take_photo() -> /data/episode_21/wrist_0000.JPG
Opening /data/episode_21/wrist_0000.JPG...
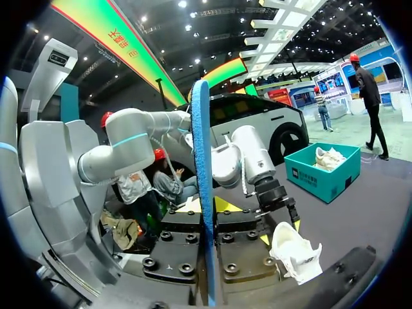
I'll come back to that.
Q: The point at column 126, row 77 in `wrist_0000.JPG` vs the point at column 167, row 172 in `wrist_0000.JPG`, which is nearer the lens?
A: The point at column 167, row 172 in `wrist_0000.JPG`
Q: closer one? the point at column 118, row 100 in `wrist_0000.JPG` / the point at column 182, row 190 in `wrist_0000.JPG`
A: The point at column 182, row 190 in `wrist_0000.JPG`
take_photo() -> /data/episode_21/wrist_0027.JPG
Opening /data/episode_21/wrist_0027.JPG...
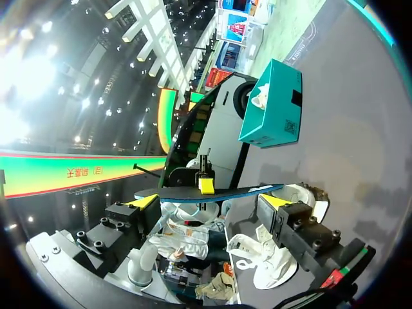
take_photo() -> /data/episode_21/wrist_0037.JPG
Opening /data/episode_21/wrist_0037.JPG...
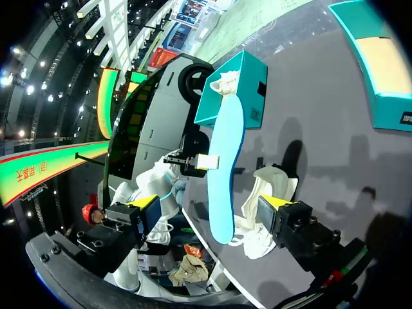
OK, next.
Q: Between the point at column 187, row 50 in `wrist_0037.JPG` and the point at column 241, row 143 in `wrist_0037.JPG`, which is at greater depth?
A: The point at column 187, row 50 in `wrist_0037.JPG`
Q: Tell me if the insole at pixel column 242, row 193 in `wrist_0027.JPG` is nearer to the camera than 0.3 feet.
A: No
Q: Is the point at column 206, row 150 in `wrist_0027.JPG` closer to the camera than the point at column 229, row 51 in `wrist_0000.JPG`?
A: Yes
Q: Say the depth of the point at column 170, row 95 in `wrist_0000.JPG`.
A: 17.1 feet
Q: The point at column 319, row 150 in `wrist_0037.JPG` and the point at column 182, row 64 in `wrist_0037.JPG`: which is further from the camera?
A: The point at column 182, row 64 in `wrist_0037.JPG`
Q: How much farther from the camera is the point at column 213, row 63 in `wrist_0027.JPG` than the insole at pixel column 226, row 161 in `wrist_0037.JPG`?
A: 21.9 feet
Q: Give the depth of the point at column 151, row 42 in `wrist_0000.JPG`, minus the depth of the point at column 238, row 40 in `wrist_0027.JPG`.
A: -7.2 feet
